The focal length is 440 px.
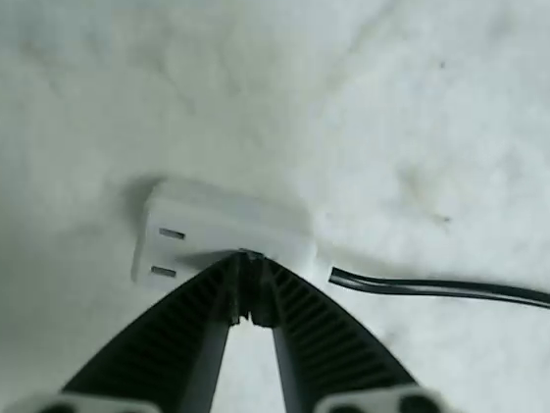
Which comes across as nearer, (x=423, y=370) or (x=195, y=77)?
(x=195, y=77)

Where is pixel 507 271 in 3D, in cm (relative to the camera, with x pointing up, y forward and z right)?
(-2.0, 13.7, 7.2)

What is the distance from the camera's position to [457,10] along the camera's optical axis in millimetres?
117

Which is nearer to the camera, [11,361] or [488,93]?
[488,93]

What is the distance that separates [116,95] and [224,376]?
0.096m

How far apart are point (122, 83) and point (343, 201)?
7.1cm

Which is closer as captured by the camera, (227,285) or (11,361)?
(227,285)

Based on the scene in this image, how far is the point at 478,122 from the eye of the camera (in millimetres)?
125

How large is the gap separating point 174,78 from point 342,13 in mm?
49

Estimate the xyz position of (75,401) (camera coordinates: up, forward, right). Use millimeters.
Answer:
(-33, 75, -34)

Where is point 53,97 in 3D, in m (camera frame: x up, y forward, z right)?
(0.030, 0.125, -0.062)

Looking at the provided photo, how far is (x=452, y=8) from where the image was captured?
0.384 ft

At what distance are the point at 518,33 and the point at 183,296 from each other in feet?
0.366

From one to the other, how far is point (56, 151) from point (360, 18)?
3.66 inches

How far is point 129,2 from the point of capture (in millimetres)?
118

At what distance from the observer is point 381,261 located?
0.137 meters

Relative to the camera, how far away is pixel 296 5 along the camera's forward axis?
0.385 ft

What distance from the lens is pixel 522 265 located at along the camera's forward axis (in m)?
0.136

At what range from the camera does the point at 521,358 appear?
14.6 cm

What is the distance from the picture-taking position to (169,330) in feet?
0.326

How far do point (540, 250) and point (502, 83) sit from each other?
0.172 feet
